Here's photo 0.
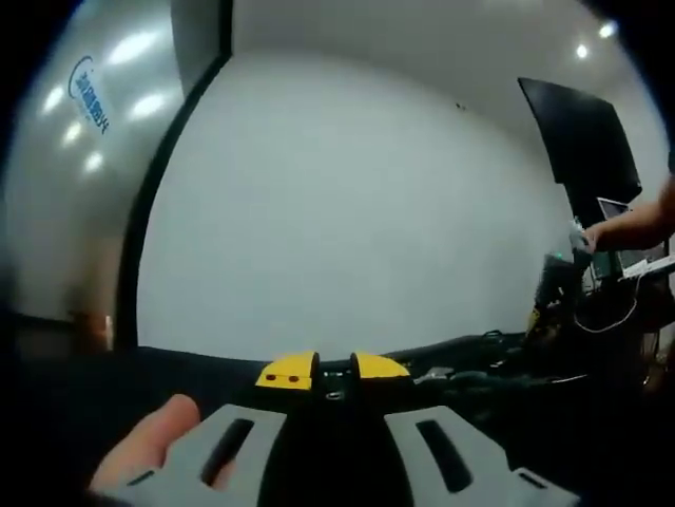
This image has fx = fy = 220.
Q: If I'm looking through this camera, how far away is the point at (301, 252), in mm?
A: 672
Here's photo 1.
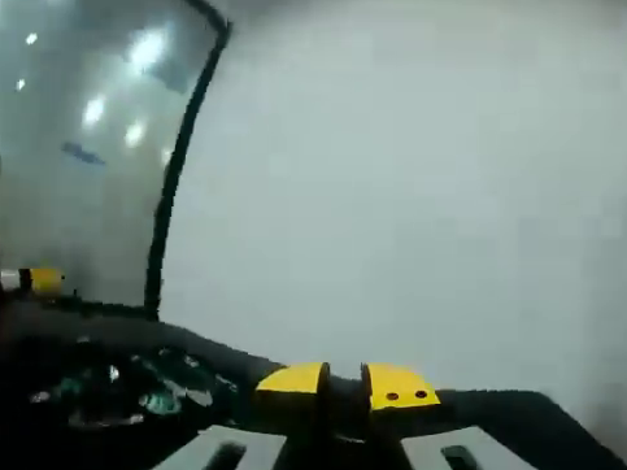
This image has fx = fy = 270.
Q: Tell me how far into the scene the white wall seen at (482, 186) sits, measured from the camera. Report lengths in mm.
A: 533
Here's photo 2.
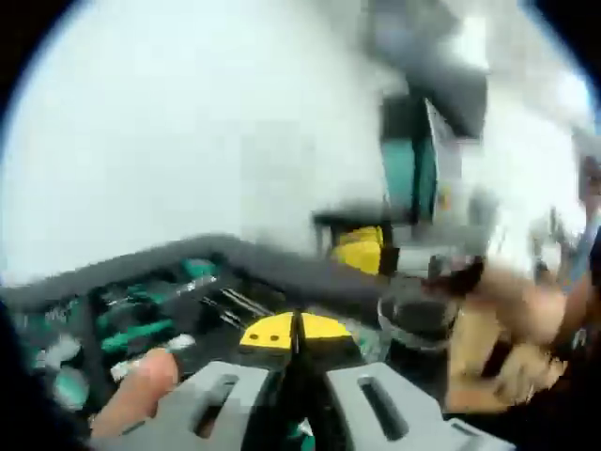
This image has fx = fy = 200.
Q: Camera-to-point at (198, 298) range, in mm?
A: 255
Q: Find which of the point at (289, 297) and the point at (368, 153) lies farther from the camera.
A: point at (368, 153)
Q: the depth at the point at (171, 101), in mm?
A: 389
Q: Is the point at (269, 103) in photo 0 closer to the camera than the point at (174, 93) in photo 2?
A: Nope
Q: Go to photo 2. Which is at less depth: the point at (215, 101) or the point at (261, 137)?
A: point at (215, 101)
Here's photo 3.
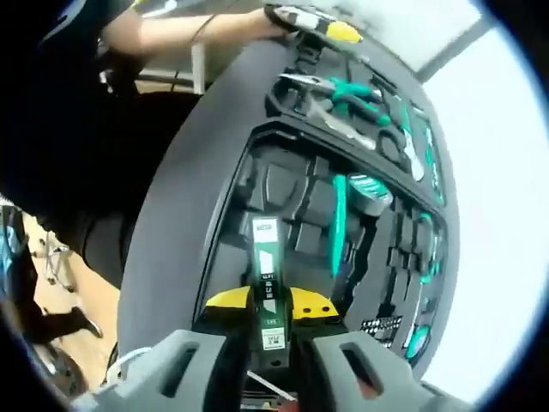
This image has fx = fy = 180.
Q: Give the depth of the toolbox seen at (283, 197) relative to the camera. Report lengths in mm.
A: 153
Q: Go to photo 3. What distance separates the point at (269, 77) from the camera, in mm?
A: 219
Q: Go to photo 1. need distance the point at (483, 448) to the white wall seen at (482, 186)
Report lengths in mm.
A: 623
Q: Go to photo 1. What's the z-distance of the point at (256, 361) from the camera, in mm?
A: 605
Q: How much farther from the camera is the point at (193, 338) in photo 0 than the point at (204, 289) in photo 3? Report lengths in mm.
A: 392
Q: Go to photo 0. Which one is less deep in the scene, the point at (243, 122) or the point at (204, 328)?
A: point at (204, 328)
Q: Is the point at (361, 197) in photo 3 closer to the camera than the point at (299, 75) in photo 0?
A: Yep
